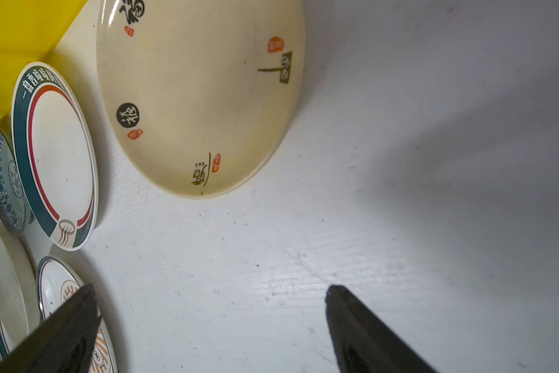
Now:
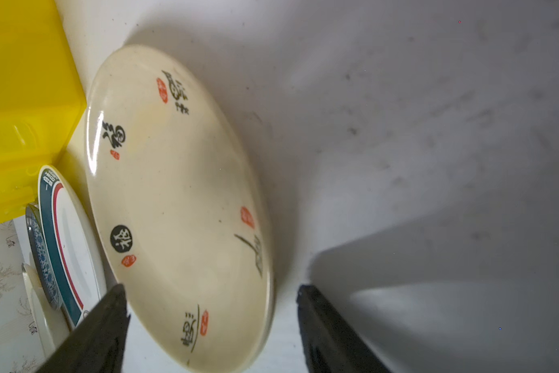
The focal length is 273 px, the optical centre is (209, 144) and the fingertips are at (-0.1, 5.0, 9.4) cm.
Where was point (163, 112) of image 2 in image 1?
out of view
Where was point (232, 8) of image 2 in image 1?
out of view
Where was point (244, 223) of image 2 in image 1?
[271, 53]
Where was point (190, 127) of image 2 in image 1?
out of view
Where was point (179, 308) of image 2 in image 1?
[189, 161]
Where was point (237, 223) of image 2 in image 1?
[263, 57]
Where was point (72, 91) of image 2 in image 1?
out of view
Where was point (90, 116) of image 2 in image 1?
out of view
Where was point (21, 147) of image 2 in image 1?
[12, 31]
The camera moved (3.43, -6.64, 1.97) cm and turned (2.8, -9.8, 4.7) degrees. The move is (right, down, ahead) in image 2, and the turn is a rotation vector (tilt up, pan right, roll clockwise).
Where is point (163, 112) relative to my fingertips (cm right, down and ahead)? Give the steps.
In image 1: out of view, so can't triangulate
Depth: about 13.0 cm
Right of the camera = (x - centre x) * depth / focal length = (163 - 209) * 13.0 / 273 = -2.2 cm
Down from the camera = (y - centre y) * depth / focal length = (112 - 144) * 13.0 / 273 = -1.5 cm
Offset = (right, down, depth) - fingertips = (-2.2, -1.5, 13.0) - (-0.1, 5.0, 9.4) = (-2.1, -6.5, 3.6) cm
Between the fingers? no
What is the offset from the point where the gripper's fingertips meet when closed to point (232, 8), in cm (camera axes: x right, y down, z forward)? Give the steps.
In image 1: out of view, so can't triangulate
Depth: about 9.7 cm
Right of the camera: about 0.8 cm
Down from the camera: about -4.5 cm
Offset = (right, down, depth) - fingertips = (0.8, -4.5, 9.7) - (-0.1, 5.0, 9.4) = (0.9, -9.5, 0.3) cm
Between the fingers? no
